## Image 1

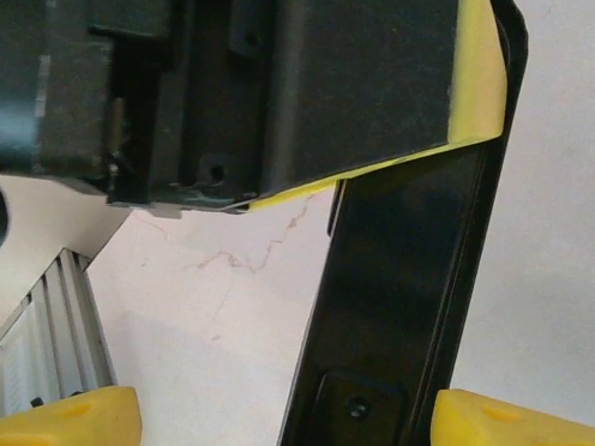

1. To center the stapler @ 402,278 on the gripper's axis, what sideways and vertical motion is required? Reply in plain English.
Needs 2.5 cm right and 2.0 cm up to point at the stapler @ 402,278.
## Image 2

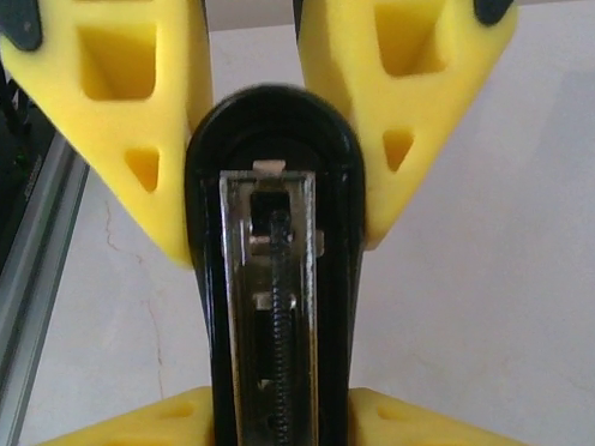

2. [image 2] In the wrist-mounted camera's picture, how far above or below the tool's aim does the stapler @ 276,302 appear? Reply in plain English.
3.3 cm up relative to the gripper axis.
